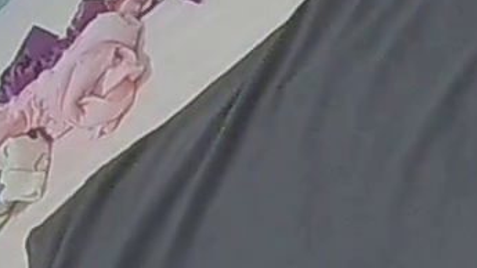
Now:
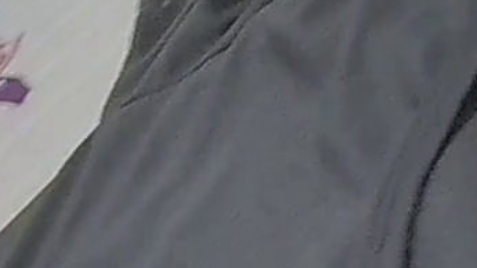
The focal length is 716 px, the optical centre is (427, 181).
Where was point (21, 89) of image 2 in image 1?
out of view
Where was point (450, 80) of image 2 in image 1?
out of view
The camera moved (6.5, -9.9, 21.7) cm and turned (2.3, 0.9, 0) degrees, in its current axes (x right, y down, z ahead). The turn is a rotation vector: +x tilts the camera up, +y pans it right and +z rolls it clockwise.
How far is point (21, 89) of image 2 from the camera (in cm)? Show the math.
In image 1: out of view, so can't triangulate
Estimated depth ≈ 52.7 cm
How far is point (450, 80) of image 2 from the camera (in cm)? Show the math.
In image 1: out of view, so can't triangulate
Estimated depth ≈ 19.1 cm
